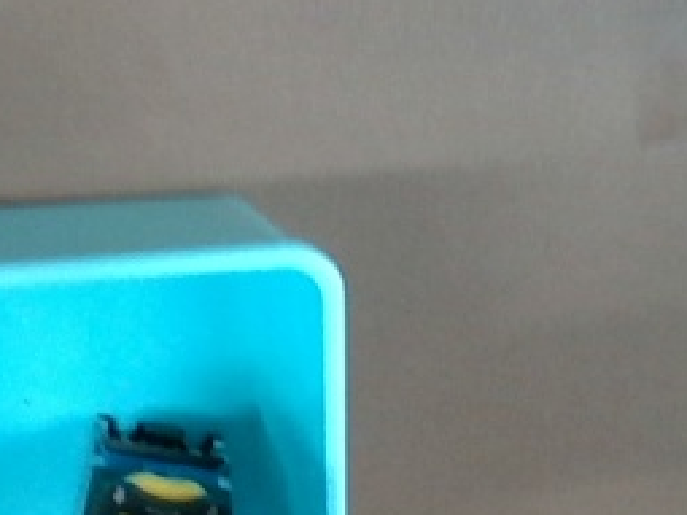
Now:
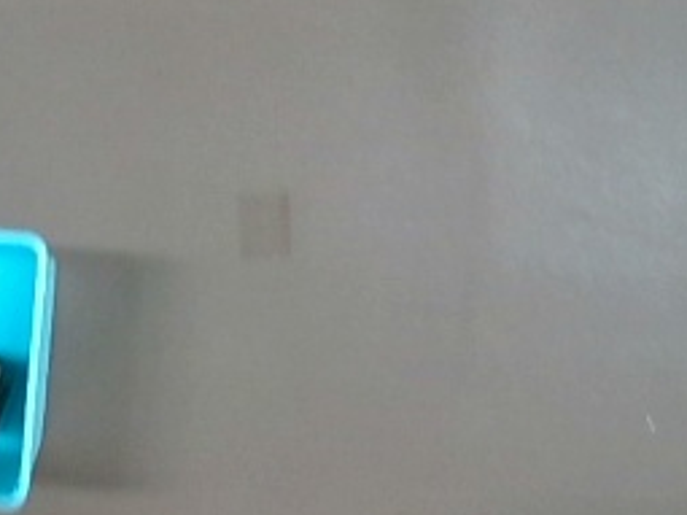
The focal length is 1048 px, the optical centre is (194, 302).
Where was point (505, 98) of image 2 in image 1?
out of view
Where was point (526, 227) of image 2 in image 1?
out of view
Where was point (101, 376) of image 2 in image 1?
[375, 423]
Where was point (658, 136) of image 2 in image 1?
out of view
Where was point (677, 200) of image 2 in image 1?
out of view
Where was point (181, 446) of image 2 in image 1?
out of view
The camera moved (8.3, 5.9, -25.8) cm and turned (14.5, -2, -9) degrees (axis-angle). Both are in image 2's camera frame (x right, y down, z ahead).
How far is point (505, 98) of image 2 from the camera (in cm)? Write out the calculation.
Same point in image 1: out of view, so can't triangulate
Depth by eye ≈ 46.8 cm
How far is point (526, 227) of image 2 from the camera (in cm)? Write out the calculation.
Same point in image 1: out of view, so can't triangulate
Depth by eye ≈ 47.2 cm
